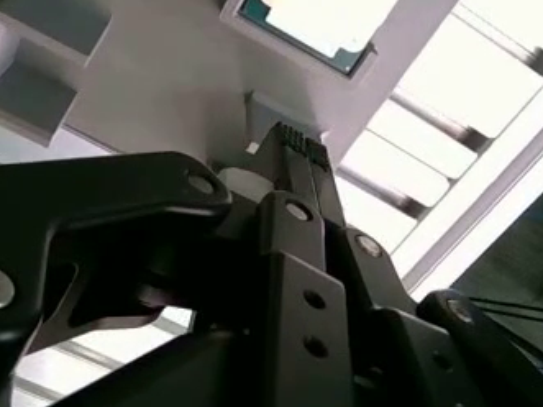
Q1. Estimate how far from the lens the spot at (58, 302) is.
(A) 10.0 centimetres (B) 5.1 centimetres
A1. A

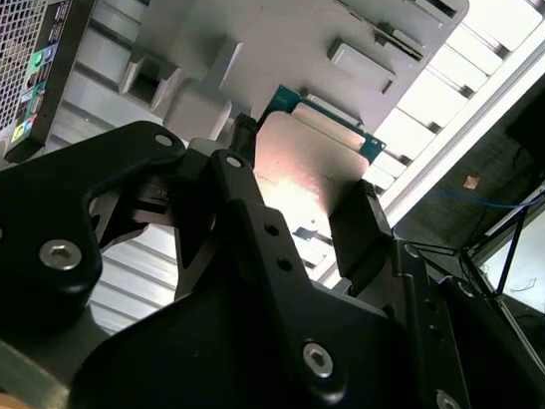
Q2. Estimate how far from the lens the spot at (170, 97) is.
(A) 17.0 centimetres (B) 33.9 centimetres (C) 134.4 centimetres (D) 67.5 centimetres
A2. B

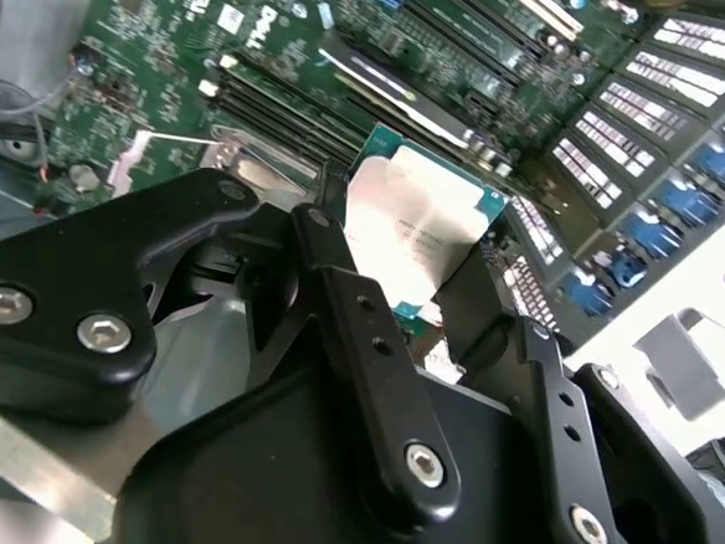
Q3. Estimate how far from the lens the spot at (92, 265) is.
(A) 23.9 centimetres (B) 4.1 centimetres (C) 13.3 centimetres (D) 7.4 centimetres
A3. D

